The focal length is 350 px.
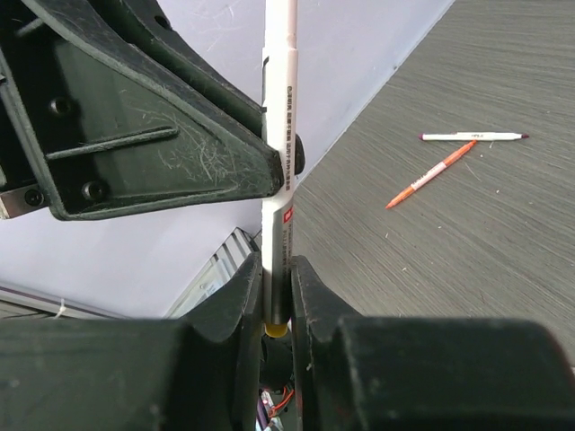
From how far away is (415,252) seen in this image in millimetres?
430

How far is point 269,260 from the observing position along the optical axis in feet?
0.384

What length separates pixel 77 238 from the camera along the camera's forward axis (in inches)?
23.37

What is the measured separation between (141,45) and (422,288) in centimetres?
37.8

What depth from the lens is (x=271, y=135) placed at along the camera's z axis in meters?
0.103

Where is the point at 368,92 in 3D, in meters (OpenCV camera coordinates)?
(0.166, -0.244, 0.678)

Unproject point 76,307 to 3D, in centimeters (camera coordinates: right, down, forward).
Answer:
(-38.1, 16.3, 64.7)

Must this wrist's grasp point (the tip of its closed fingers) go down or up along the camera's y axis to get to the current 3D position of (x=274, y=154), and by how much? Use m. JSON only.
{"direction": "up", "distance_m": 0.036}

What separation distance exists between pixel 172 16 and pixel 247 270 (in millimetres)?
497

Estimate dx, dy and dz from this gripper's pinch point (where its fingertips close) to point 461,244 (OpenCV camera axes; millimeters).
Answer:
(204, 10, 247)

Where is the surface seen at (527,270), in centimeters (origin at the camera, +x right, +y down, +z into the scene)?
(23.9, 5.0, 34.0)

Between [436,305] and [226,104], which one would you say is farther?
[436,305]

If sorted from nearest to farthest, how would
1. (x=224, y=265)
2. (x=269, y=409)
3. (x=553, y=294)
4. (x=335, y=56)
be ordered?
1. (x=553, y=294)
2. (x=269, y=409)
3. (x=335, y=56)
4. (x=224, y=265)

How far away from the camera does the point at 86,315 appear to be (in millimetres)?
653

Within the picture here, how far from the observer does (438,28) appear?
22.70 inches

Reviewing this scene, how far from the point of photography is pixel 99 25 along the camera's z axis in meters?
0.108

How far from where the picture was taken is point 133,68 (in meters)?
0.102

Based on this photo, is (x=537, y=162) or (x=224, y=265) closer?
(x=537, y=162)

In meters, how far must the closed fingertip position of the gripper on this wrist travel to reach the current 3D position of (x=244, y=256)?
0.519

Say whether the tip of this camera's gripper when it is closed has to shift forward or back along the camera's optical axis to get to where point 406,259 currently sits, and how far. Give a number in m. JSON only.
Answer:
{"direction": "forward", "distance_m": 0.285}

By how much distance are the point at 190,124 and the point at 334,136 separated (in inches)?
24.45

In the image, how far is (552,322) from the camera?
1.017 feet

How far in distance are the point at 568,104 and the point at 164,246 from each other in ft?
2.086

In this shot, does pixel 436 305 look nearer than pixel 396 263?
Yes

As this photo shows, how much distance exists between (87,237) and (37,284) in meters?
0.121

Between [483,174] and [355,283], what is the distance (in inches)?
8.08

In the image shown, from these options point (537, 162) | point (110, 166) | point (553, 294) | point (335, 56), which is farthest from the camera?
point (335, 56)
